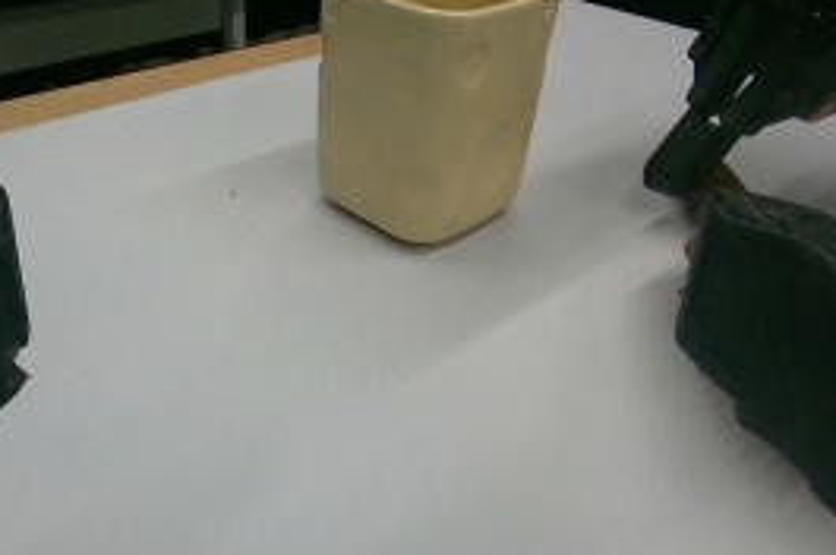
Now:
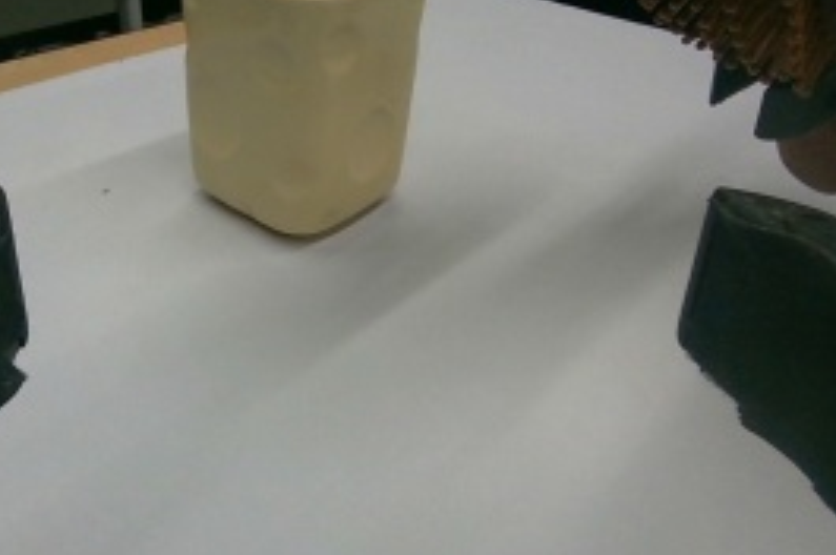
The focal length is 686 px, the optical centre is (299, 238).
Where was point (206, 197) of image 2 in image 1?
[329, 203]
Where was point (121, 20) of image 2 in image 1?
[225, 36]
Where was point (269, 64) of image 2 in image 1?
[403, 77]
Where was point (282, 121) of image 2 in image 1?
[411, 132]
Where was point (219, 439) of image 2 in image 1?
[346, 428]
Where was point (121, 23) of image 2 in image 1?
[225, 39]
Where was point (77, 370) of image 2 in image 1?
[213, 355]
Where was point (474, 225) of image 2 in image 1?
[593, 243]
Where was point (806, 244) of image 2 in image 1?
on the gripper
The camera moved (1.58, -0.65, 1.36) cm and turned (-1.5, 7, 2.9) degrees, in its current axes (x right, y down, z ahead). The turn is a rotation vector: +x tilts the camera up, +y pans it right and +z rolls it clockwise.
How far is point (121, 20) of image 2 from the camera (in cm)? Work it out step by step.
Same point in image 1: (225, 36)
Lens distortion: small
With the camera's turn undone = (225, 36) rotated by (1.5, -7, -2.9) degrees = (127, 18)
Parallax in x = 127 - 121 = 6 px, too small to triangulate
Estimated depth ≈ 182.9 cm
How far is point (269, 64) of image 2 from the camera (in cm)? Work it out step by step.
Same point in image 1: (403, 77)
Lens distortion: small
With the camera's turn undone = (403, 77) rotated by (1.5, -7, -2.9) degrees = (310, 57)
Parallax in x = 310 - 269 = 41 px
Pixels from centre = 310 - 299 = 11 px
Depth = (focal length * move right - pixels from centre * move ahead) / parallax = (686 * 1.58 - 11 * 1.36) / 41 = (1083.88 - 14.96) / 41 = 1068.92 / 41 = 26.1 cm
